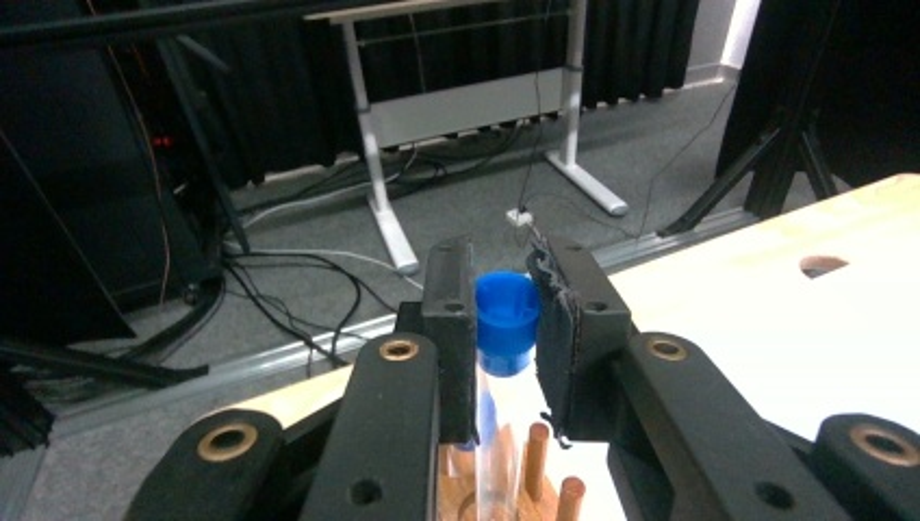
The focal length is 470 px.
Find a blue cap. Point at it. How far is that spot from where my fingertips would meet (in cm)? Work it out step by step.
Where the fingertips would meet: pixel (500, 292), depth ≈ 11.4 cm
Blue cap: pixel (506, 289), depth ≈ 9.7 cm
Ahead = object depth - fingertip depth = 9.7 - 11.4 = -1.7 cm
Right of the fingertips ≈ 0.0 cm
Down from the fingertips ≈ -0.2 cm
Total distance = sqrt(ahead^2 + right^2 + down^2) = sqrt((-1.7)^2 + 0.0^2 + (-0.2)^2) = 1.7 cm
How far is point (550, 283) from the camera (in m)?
0.089
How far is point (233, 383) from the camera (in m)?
1.135
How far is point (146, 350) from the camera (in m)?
1.190
